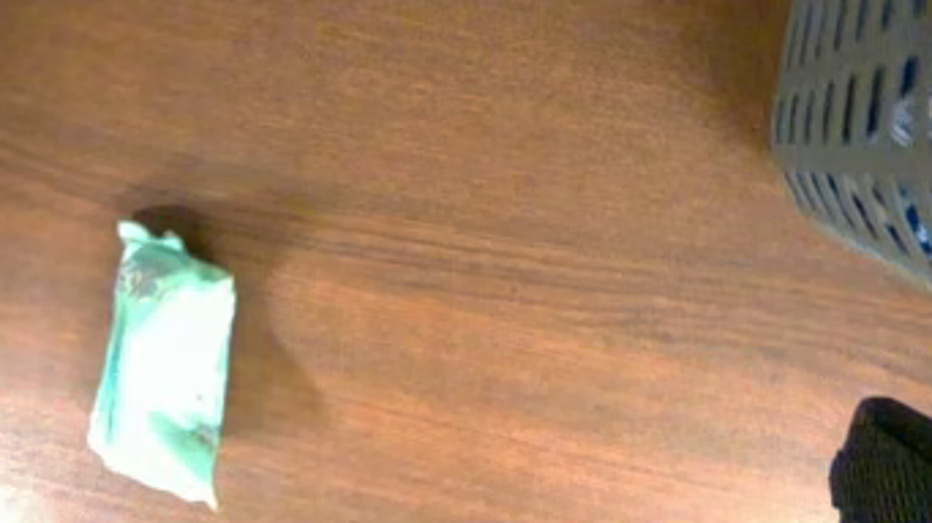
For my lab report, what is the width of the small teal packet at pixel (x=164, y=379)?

around 5.5cm

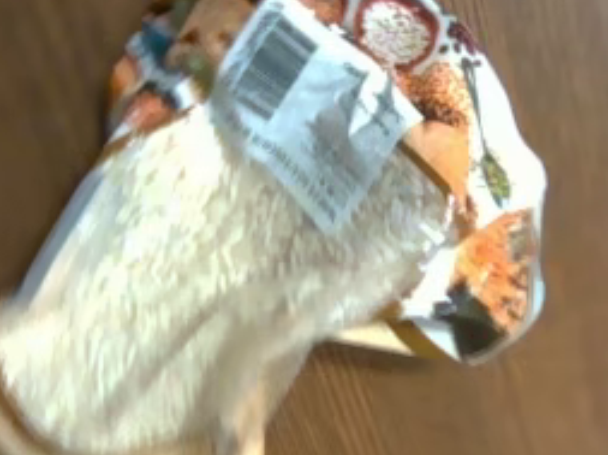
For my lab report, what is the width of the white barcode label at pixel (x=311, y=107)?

around 4.8cm

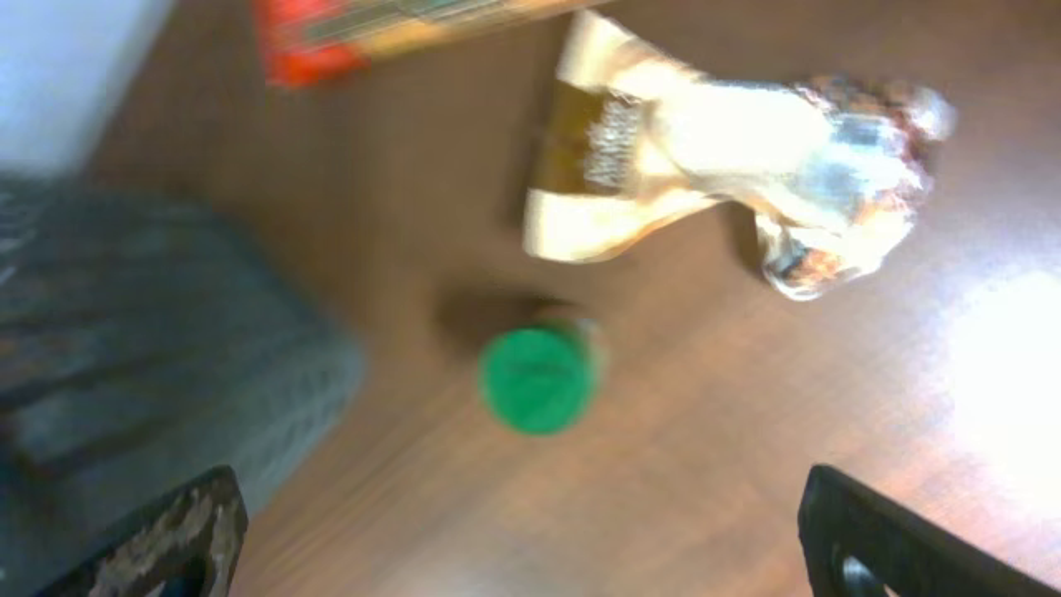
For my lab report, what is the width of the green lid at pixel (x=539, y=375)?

around 6.7cm

